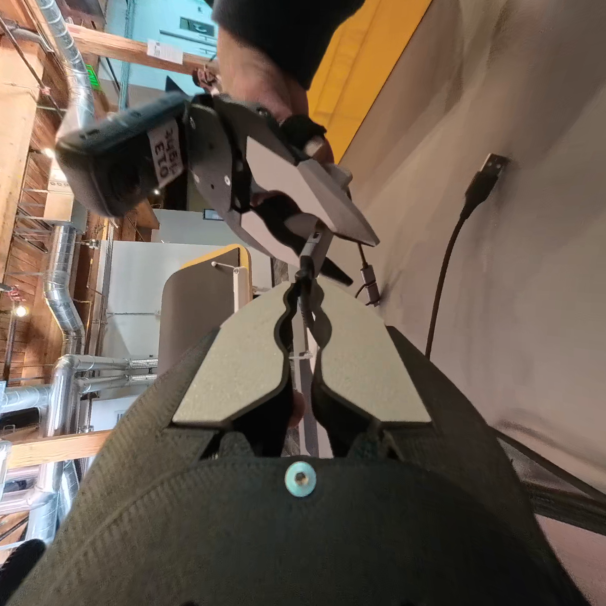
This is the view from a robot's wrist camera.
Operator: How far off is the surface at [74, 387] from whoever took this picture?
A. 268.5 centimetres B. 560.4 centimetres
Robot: A.
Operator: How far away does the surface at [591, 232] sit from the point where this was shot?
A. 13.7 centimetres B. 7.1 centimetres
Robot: A.
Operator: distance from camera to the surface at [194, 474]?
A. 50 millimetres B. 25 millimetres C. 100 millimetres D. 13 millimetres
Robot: A.
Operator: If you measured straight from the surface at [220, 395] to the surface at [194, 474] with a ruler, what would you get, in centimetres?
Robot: 2.1 centimetres.
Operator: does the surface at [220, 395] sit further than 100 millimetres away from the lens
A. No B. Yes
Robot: A.
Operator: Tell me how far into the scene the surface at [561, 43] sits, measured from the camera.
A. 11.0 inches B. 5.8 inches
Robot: B.
